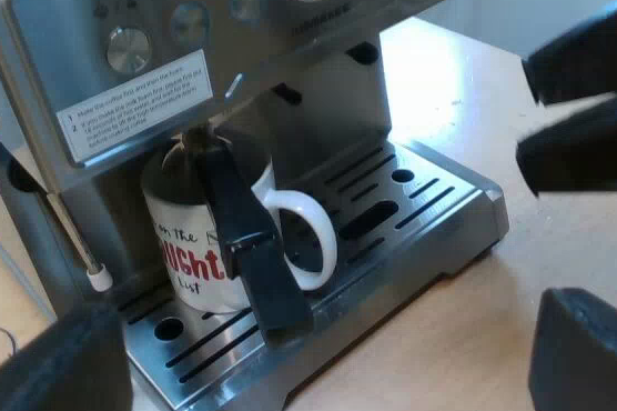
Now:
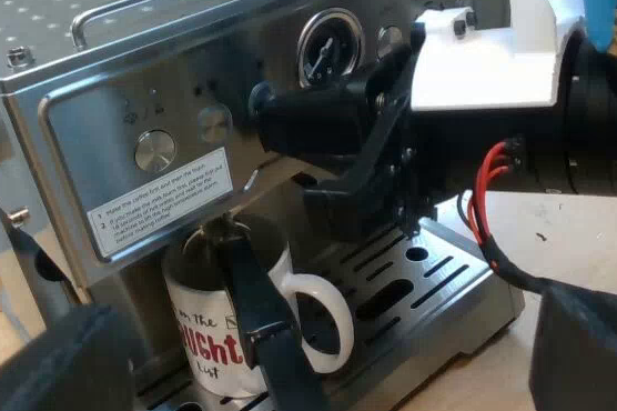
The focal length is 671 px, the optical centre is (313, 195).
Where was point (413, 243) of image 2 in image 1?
[399, 165]
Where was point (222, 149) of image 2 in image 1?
[201, 51]
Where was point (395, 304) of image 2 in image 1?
[379, 225]
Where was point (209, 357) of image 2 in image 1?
[190, 272]
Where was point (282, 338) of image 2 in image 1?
[264, 248]
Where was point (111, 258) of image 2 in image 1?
[84, 163]
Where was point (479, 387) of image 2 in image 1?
[460, 306]
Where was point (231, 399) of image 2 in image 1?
[213, 314]
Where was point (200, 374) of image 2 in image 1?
[181, 290]
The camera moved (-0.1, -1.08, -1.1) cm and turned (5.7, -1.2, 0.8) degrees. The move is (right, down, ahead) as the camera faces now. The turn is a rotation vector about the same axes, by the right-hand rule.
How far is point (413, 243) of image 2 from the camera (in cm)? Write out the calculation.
Same point in image 1: (399, 165)
Lens distortion: small
Corrected for the turn = (399, 165) rotated by (-5.7, 1.2, -0.8) degrees = (413, 231)
Parallax in y = 231 - 243 = -12 px
Pixels from centre = 231 - 195 = 36 px
Depth = (focal length × move down - pixels from centre × move ahead) / parallax = (671 × (-1.08) - 36 × (-1.1)) / (-12) = (-724.68 - (-39.6)) / (-12) = -685.08 / (-12) = 57.1 cm
